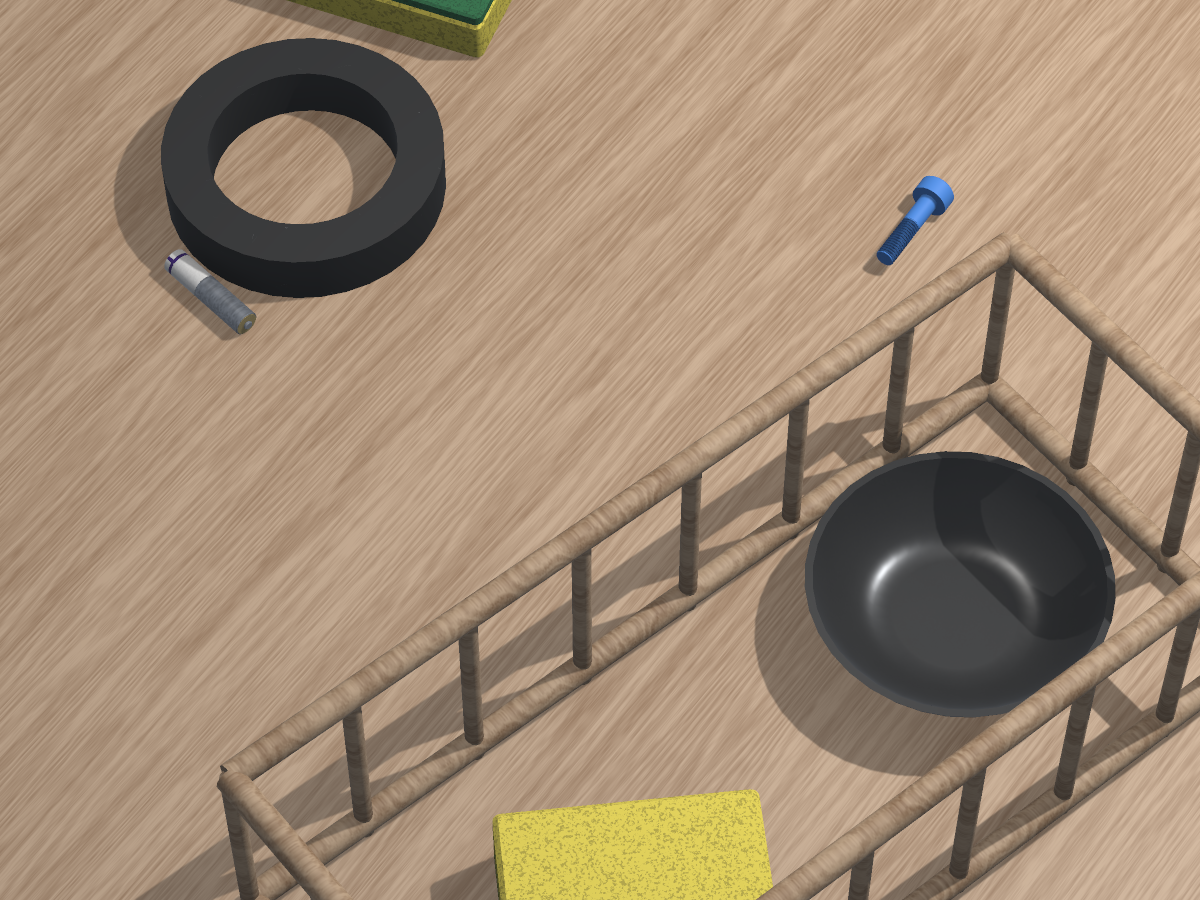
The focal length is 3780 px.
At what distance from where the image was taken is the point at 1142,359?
1357 mm

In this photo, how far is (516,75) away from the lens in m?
1.56

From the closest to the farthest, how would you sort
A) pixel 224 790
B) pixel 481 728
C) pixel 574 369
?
pixel 224 790 < pixel 481 728 < pixel 574 369

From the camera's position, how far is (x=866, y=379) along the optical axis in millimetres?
1477

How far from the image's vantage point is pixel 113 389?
147.5cm

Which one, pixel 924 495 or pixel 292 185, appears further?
pixel 292 185

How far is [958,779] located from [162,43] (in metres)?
0.51

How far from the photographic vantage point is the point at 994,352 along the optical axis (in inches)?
56.84

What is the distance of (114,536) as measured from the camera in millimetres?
1438

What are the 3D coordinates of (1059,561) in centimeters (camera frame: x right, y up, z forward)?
(17.2, -4.2, 141.7)

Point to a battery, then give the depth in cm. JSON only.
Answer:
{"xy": [210, 291], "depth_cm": 148.8}

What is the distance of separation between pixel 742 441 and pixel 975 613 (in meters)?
0.13

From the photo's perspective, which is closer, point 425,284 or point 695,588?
point 695,588

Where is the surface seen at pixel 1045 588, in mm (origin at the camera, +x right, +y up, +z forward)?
(167, -52, 1417)

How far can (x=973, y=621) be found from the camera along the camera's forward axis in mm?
1412

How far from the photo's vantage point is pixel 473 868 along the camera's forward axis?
4.463ft

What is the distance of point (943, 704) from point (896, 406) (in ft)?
0.38

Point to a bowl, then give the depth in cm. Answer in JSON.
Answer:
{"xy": [958, 582], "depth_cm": 142.2}

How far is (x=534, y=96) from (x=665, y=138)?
0.06 meters
